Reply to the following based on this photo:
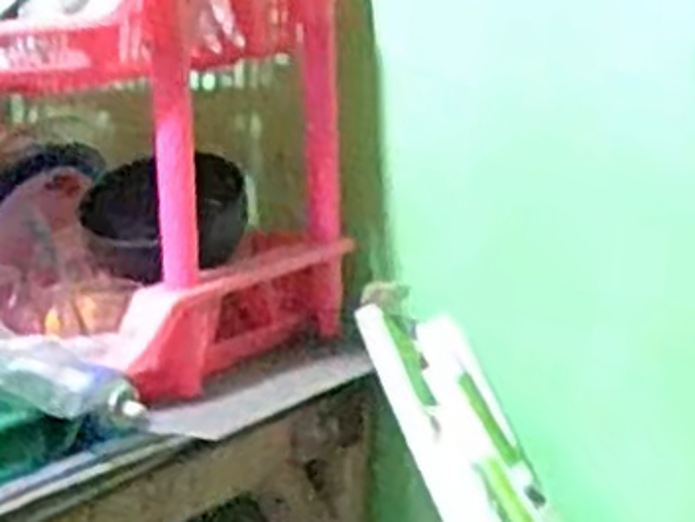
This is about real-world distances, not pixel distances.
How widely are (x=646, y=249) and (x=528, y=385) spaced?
156 millimetres

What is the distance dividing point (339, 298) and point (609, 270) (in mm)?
239

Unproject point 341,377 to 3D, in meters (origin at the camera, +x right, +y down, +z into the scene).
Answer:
(-0.006, 0.097, 1.103)

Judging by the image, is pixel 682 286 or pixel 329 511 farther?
pixel 329 511

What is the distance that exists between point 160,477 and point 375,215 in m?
0.359

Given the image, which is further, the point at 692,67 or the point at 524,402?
the point at 524,402

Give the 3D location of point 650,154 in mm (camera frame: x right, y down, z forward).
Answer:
(237, -84, 1081)

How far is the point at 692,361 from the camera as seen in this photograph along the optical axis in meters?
1.091

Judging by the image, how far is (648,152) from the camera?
3.548 feet

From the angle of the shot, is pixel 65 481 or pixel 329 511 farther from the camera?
pixel 329 511

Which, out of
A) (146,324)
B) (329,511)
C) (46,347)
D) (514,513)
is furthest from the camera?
(329,511)

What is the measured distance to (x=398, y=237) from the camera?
1.210 m

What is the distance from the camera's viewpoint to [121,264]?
1154 millimetres

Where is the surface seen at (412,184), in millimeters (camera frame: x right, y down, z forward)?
(57, -69, 1198)

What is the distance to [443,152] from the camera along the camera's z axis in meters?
1.174

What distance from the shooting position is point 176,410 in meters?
0.965

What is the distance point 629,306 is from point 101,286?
44.3 cm

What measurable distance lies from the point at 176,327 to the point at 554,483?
0.379m

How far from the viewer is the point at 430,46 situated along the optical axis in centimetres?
116.8

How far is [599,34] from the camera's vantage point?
1090 mm

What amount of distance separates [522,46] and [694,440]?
0.350 metres

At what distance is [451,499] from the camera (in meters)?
1.078

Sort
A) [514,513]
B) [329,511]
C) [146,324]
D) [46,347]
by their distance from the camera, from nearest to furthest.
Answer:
[46,347] → [146,324] → [514,513] → [329,511]
